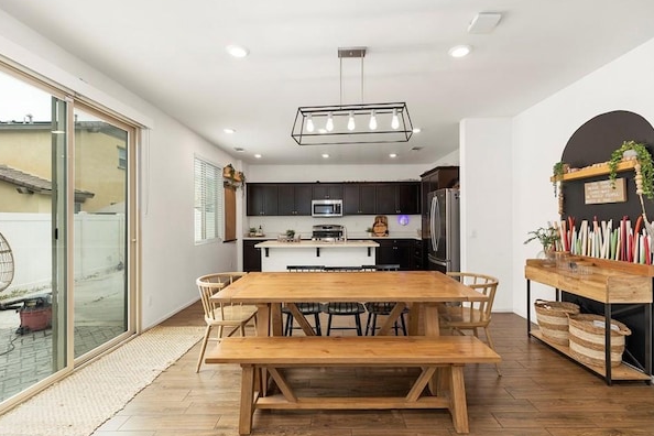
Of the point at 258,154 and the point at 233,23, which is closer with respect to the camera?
the point at 233,23

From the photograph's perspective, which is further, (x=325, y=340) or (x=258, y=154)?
(x=258, y=154)

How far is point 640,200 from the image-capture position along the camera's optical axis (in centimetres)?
282

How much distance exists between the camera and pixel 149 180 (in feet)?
13.0

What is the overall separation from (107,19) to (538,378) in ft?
13.4

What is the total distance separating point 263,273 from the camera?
3391 millimetres

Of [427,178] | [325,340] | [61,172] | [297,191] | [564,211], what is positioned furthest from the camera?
[297,191]

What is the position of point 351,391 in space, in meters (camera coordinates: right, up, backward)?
(0.18, -1.28, -2.59)

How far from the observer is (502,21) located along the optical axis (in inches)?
93.6

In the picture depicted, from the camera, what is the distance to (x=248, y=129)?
5.11 m

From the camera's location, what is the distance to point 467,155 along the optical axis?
4.70 m

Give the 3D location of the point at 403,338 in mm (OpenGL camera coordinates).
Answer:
(506, -799, -2342)

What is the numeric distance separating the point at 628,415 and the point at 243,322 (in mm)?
2741

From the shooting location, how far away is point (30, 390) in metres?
2.45

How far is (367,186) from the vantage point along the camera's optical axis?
8019 millimetres

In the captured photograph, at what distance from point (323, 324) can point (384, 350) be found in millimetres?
2282

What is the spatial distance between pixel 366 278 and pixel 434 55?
192 centimetres

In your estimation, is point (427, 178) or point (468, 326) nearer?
point (468, 326)

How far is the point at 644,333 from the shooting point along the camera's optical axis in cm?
276

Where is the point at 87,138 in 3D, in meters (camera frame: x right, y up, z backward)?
(-2.17, 0.72, -3.14)

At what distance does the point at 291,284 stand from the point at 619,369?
2.62 metres

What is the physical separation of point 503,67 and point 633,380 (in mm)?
2668

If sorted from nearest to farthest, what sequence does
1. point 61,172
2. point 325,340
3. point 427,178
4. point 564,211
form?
point 325,340
point 61,172
point 564,211
point 427,178
